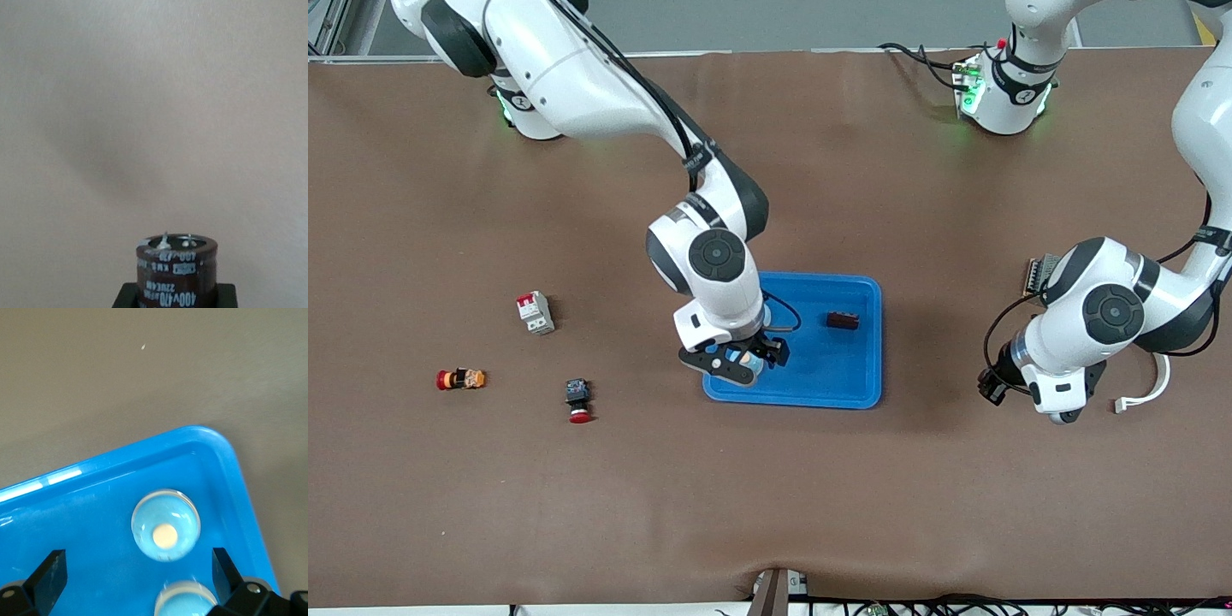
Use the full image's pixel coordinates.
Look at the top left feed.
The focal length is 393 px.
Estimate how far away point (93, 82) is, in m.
0.233
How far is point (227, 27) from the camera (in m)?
0.228
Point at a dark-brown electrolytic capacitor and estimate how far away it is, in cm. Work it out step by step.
Pixel: (177, 302)
Endpoints: (140, 307), (215, 307)
Size in the image = 215 - 140 = 75 px
Actual size ≈ 2.7 cm
Distance = focal length · actual size / size in the image = 393 · 2.7 / 75 = 14.1 cm
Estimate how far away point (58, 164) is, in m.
0.241
